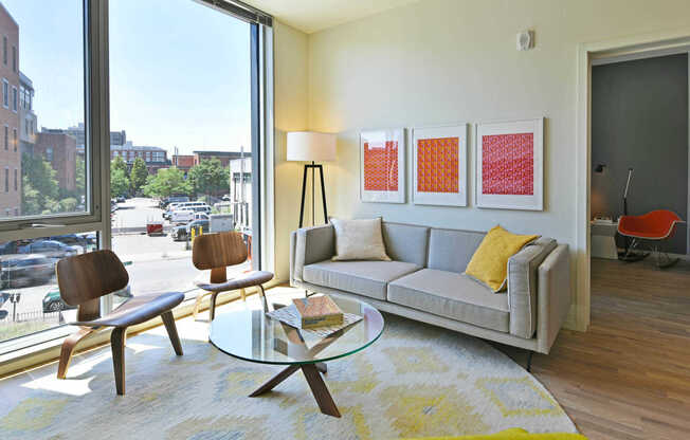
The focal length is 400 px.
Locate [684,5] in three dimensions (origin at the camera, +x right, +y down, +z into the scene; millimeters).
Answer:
(2223, -1405, 2641)

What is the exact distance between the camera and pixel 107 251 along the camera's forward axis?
8.90 ft

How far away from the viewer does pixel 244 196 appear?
4.15 metres

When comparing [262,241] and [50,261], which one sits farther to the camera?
[262,241]

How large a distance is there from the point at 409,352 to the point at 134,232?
2.33 meters

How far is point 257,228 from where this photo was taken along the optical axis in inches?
170

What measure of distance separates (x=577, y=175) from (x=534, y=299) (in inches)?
47.2

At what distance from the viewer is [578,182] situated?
9.91ft

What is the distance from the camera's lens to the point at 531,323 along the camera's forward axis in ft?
7.83

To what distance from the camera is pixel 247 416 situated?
204 cm

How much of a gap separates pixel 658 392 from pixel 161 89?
402 centimetres

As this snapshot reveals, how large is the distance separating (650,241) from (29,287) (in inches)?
285

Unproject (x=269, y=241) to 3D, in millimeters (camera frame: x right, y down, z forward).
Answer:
(-816, 234, 4344)

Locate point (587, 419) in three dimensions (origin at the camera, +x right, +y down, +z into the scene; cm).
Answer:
(121, 99, 200)

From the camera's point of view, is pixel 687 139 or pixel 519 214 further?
pixel 687 139

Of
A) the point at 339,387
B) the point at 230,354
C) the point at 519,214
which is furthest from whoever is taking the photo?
the point at 519,214

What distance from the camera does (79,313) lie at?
2.44m

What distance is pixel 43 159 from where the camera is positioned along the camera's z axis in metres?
2.67

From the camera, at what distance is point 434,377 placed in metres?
2.42

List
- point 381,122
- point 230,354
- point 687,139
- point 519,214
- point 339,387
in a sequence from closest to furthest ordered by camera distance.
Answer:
point 230,354, point 339,387, point 519,214, point 381,122, point 687,139

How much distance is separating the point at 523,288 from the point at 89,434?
7.85 feet

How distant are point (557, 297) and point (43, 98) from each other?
11.7ft

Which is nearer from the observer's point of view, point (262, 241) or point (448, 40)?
point (448, 40)
